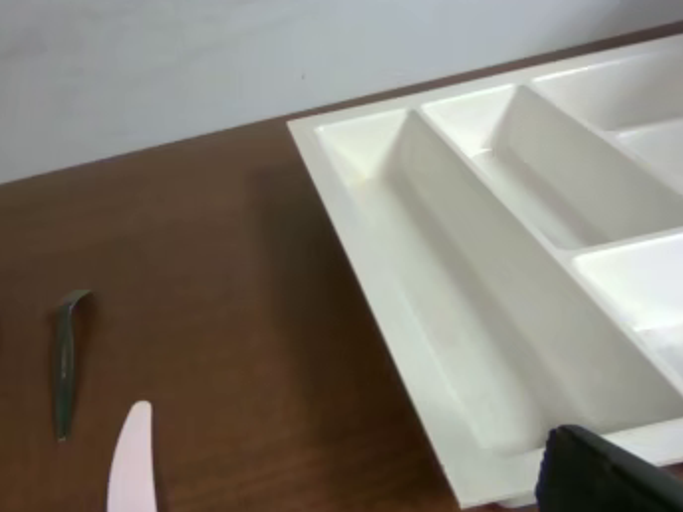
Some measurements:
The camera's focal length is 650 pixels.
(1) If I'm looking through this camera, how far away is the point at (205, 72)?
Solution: ~56.9 centimeters
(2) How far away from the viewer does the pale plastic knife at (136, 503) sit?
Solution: ~28.0 centimeters
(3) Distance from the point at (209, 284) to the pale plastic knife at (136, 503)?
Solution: ~15.8 centimeters
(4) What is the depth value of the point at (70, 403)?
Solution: ~33.3 centimeters
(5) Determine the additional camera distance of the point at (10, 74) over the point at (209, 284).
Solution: ~10.7 centimeters
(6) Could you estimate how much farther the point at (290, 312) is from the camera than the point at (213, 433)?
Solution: ~6.7 centimeters
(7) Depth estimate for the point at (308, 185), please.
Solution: ~49.8 centimeters
